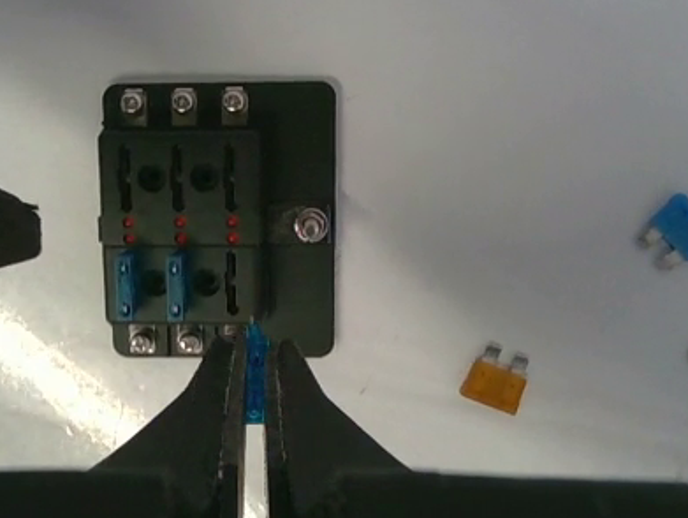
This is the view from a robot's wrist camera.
- pixel [319, 337] depth from viewpoint: 21.8 centimetres
- nearer the camera, pixel [138, 170] or pixel [667, 258]: pixel [138, 170]
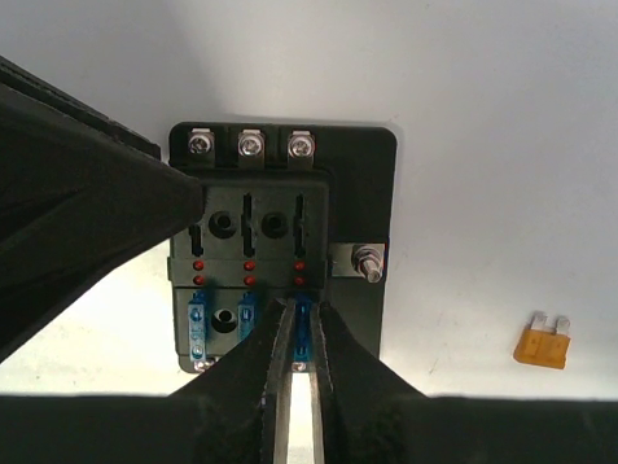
- pixel [106, 267] depth from viewpoint: 12.3 centimetres
- nearer the camera, pixel [443, 331] or pixel [17, 279]: pixel [17, 279]
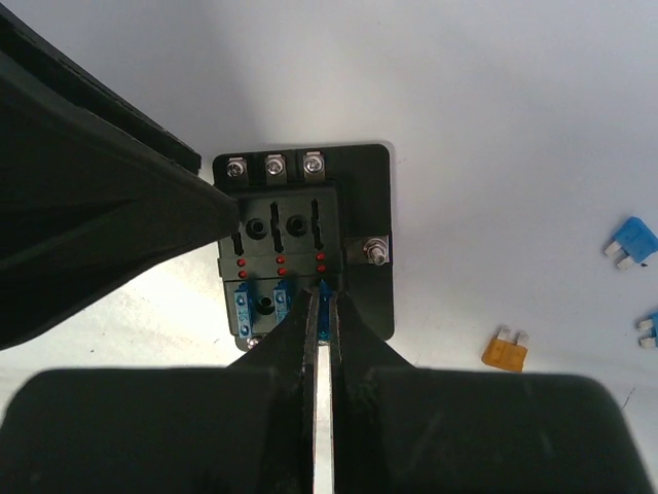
- pixel [36, 248] depth from viewpoint: 9.5 centimetres
